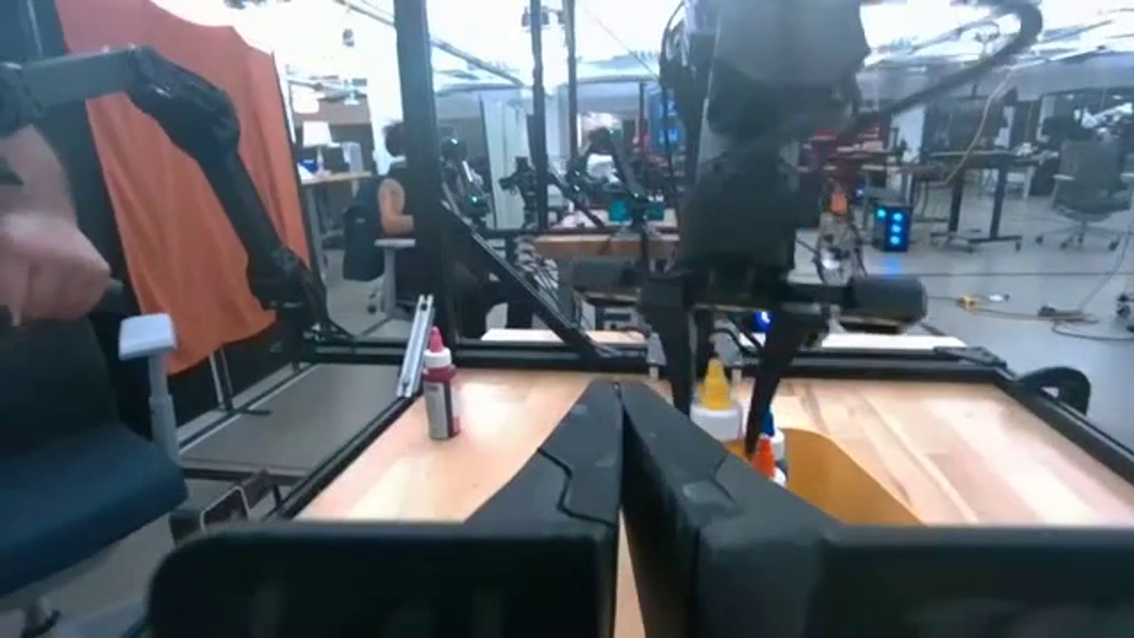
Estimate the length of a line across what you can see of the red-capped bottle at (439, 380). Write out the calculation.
Actual size ≈ 12.2 cm
Edge pixels: (436, 328), (443, 440)
Apparent size = √((443 − 436)² + (440 − 328)²) = 112 px
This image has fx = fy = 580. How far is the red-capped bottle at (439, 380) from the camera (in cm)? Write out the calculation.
Distance from the camera = focal length × actual size / apparent size = 580 × 12.2 / 112 = 63.2 cm
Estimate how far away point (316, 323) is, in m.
0.891
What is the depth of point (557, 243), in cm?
211.1
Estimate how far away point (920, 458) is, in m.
0.546
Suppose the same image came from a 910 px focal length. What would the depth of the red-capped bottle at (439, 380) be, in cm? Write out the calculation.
Distance from the camera = focal length × actual size / apparent size = 910 × 12.2 / 112 = 99.1 cm
